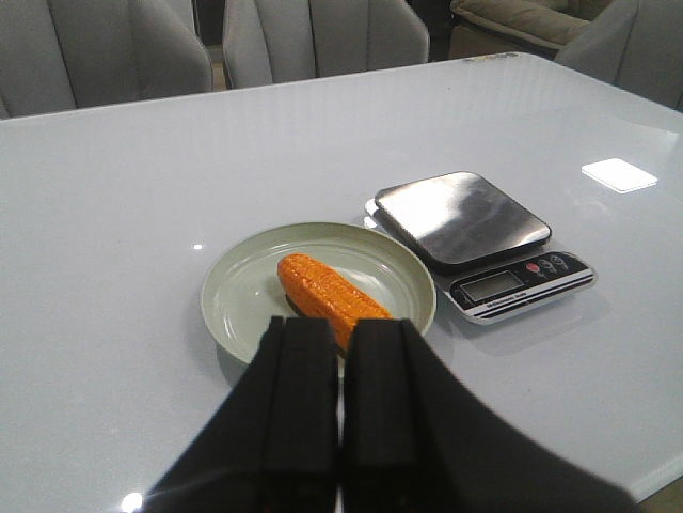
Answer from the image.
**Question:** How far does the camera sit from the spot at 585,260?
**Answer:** It's 53.7 centimetres away.

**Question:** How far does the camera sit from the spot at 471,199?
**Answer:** It's 55.4 centimetres away.

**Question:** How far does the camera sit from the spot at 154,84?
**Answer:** It's 105.6 centimetres away.

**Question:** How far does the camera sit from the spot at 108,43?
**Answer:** It's 102.8 centimetres away.

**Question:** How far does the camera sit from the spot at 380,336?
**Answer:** It's 10.9 centimetres away.

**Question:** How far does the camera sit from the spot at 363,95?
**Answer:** It's 89.8 centimetres away.

